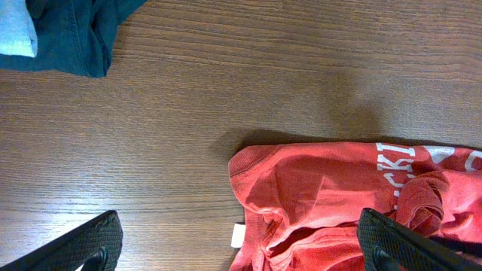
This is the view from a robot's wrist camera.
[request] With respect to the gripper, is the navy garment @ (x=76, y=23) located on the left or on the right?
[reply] Left.
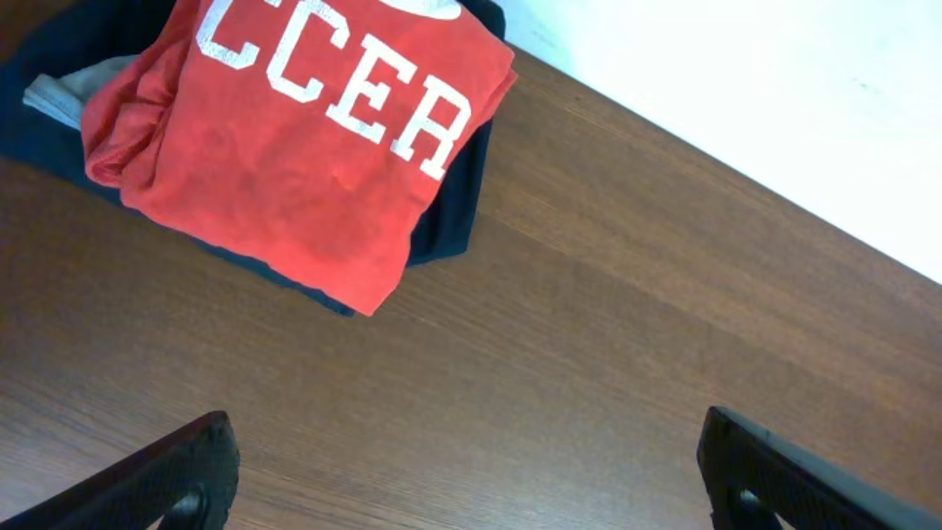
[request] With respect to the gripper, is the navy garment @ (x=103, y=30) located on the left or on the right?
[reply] Left.
